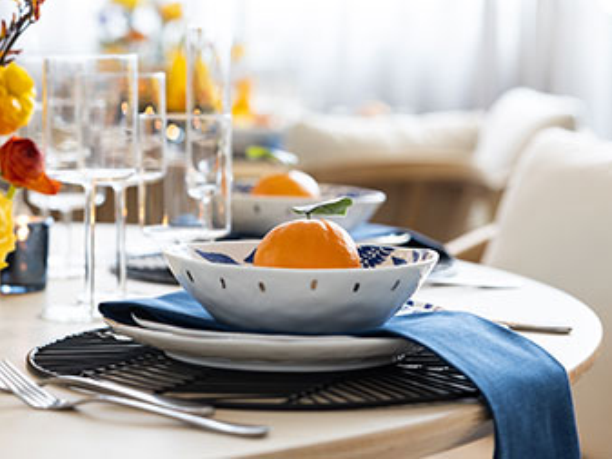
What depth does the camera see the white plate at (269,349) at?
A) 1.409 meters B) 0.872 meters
A
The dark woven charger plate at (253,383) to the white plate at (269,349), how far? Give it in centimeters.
2.8 centimeters
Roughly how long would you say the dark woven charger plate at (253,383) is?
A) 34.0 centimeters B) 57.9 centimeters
A
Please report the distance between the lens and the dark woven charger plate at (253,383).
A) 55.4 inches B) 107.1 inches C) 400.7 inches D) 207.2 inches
A
